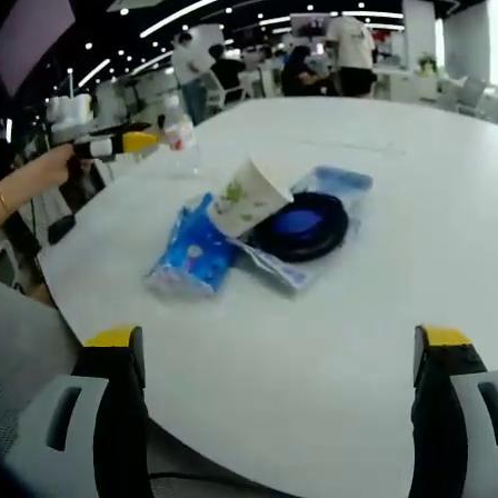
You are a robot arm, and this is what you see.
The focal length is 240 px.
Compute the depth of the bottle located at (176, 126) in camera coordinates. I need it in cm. 41.4 centimetres
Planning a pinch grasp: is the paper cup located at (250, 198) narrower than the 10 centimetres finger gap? Yes
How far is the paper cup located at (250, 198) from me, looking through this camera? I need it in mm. 236 millimetres
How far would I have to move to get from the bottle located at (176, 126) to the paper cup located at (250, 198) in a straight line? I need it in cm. 30.6 centimetres
